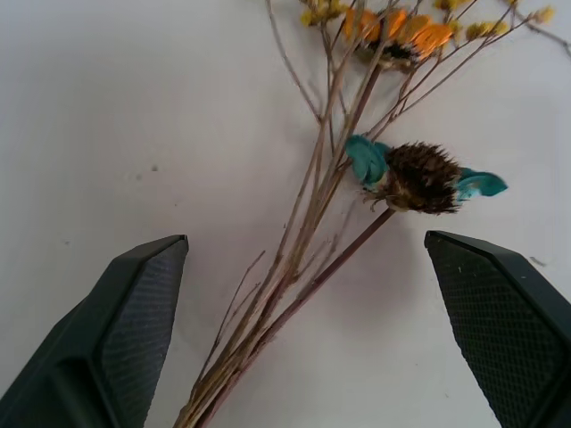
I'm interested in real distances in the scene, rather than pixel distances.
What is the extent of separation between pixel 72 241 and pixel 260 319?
6.0 cm

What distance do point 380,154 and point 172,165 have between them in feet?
0.214

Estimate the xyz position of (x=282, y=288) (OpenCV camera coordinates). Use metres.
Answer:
(0.001, 0.021, 0.103)

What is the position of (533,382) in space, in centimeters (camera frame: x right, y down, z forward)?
(4.6, 3.0, 6.2)

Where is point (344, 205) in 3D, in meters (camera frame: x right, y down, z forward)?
(0.022, -0.004, 0.116)

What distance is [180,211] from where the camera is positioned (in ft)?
0.360

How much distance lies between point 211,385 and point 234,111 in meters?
0.085

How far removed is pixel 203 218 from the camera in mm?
110

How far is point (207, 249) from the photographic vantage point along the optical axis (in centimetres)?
10.7

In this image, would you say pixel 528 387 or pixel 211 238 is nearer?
pixel 528 387

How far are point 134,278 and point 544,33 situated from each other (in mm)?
195

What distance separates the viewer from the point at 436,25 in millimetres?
126

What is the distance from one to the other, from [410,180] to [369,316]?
0.043 metres

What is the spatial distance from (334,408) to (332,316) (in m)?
0.026

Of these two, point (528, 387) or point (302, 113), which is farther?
point (302, 113)

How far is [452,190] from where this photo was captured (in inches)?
4.13

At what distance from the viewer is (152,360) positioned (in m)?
0.076

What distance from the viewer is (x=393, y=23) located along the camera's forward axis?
0.123 metres

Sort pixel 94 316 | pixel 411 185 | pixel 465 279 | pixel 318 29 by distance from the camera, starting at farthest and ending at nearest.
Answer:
pixel 318 29, pixel 411 185, pixel 465 279, pixel 94 316

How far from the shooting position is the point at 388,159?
0.107 metres

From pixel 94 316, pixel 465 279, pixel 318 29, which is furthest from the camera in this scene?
pixel 318 29

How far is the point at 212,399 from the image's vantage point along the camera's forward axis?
89mm

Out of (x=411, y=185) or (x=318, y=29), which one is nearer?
(x=411, y=185)
